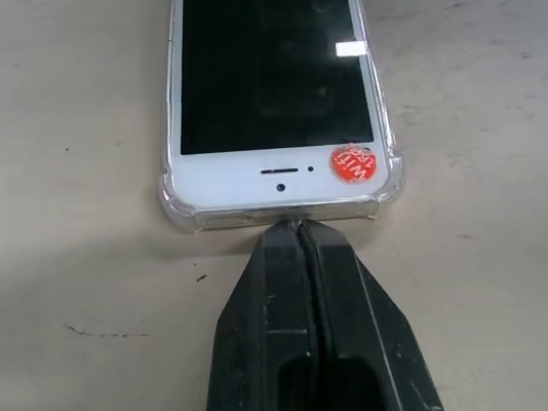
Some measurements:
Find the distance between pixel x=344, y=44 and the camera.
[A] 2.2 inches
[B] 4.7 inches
[B] 4.7 inches
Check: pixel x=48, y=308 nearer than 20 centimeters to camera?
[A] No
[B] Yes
[B] Yes
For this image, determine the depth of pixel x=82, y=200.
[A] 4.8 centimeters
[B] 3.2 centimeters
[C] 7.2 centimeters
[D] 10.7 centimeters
[D] 10.7 centimeters
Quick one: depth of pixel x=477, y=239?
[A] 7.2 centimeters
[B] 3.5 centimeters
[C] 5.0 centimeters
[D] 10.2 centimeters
[D] 10.2 centimeters
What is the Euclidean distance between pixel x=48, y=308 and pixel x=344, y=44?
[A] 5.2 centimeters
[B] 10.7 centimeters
[B] 10.7 centimeters
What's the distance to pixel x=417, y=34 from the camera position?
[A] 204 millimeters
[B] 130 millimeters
[B] 130 millimeters
